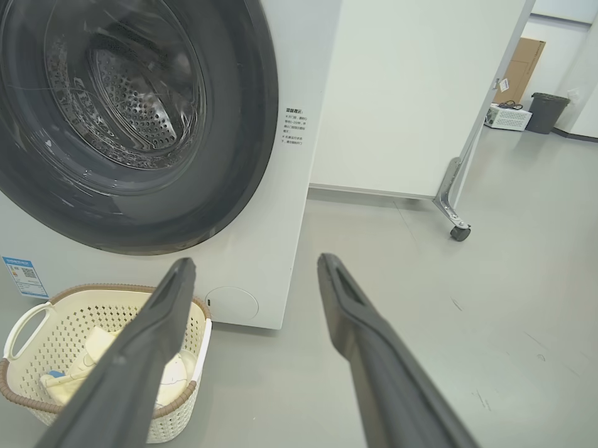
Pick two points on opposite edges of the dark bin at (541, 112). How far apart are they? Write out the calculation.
Actual span ≈ 25.2 cm
Edges: (529, 110), (559, 117)
Span in pixels = sqrt((559 - 529)^2 + (117 - 110)^2) = 31 px
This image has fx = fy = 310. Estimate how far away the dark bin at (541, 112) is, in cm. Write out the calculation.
Distance from the camera = focal length * actual span / span in pixels = 310 * 25.2 / 31 = 252.0 cm
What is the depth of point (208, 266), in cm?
57.1
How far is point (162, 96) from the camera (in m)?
0.446
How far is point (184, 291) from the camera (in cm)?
9.7
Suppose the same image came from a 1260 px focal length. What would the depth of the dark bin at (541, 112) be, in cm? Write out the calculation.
Distance from the camera = focal length * actual span / span in pixels = 1260 * 25.2 / 31 = 1024.3 cm
